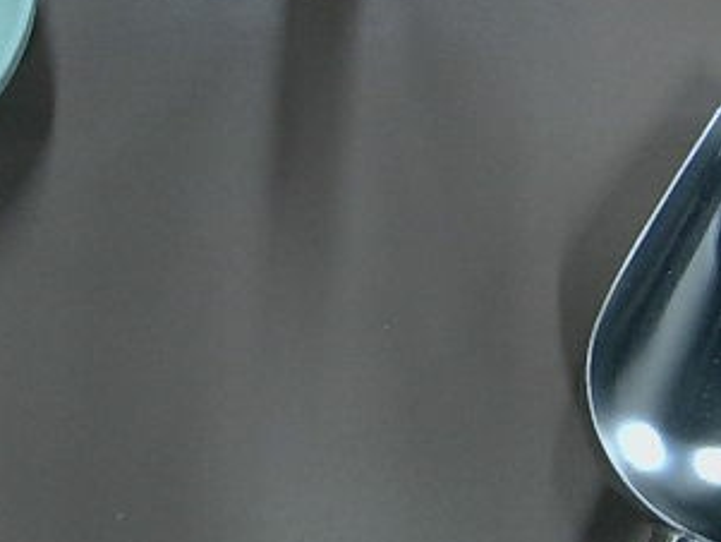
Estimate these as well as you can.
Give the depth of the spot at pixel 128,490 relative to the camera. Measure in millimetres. It's about 373 millimetres away.
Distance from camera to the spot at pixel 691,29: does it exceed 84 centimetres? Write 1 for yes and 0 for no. 0
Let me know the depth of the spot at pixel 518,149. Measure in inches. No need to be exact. Around 15 inches.
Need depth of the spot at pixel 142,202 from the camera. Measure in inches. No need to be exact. Approximately 15 inches.
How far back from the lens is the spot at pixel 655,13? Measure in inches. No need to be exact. I'd estimate 16 inches.
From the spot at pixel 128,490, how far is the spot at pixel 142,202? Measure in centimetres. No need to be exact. Just about 10 centimetres.
